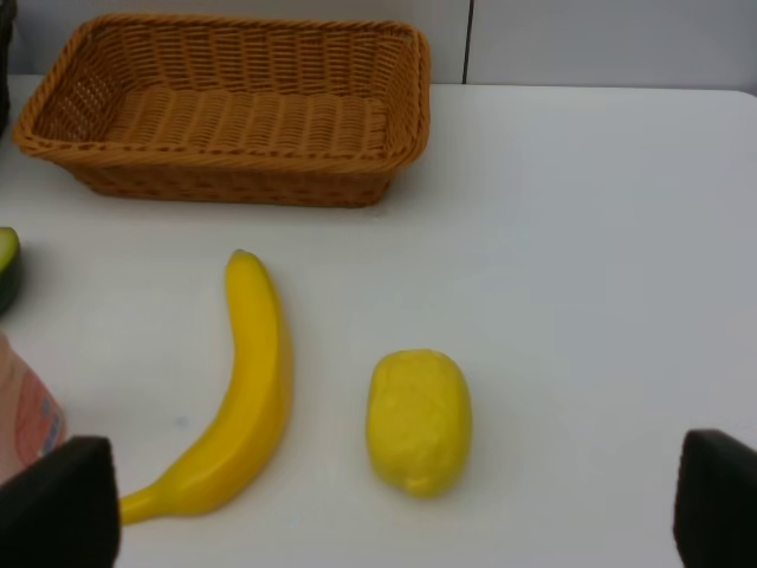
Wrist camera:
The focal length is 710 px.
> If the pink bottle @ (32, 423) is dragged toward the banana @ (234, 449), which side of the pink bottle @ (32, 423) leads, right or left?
right
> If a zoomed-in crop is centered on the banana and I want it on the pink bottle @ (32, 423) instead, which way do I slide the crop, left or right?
left
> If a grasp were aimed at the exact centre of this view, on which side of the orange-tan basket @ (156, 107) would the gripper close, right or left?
right
